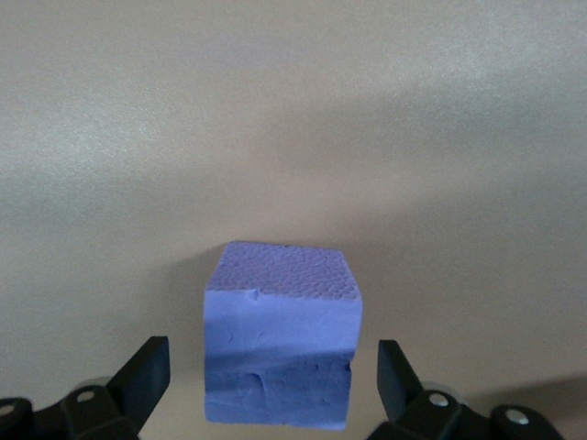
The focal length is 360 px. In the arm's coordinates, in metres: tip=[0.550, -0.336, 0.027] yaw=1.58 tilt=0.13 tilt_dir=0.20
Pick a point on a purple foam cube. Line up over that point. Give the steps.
Purple foam cube: pixel (282, 335)
Where the gripper would land: (274, 358)
Error right in the picture ~ 0.004 m
Error up in the picture ~ 0.026 m
Picture right, in the arm's axes = (cos(yaw), sin(yaw)) = (cos(1.58), sin(1.58)) = (-0.009, 1.000)
Picture up, in the arm's axes = (-sin(yaw), cos(yaw)) = (-1.000, -0.009)
Move = error right * picture right + error up * picture up = 0.004 * (-0.009, 1.000) + 0.026 * (-1.000, -0.009) = (-0.026, 0.004) m
New position = tip + move = (0.550, -0.336) + (-0.026, 0.004) = (0.524, -0.332) m
Distance to move = sqrt((-0.026)**2 + 0.004**2) = 0.026 m
Lined up before the move (within 0.02 m)? 0.026 >= 0.02, so no
